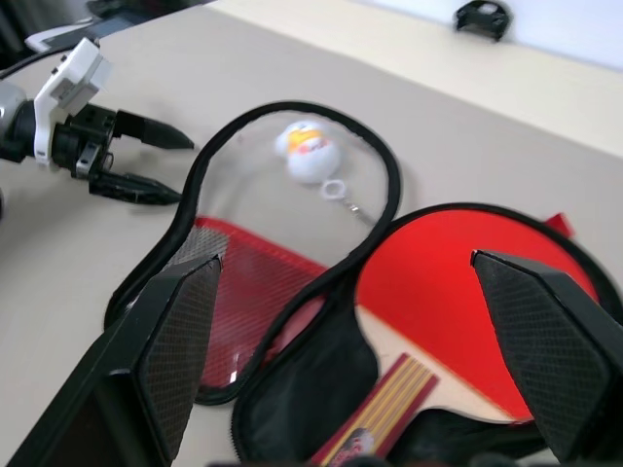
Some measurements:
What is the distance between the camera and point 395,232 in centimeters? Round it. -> 29
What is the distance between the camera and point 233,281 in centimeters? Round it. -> 29
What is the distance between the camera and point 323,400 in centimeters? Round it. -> 22
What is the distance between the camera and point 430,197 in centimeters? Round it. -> 36
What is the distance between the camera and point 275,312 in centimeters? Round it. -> 27
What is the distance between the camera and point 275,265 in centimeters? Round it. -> 29
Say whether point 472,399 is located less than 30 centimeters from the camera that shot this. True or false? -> true
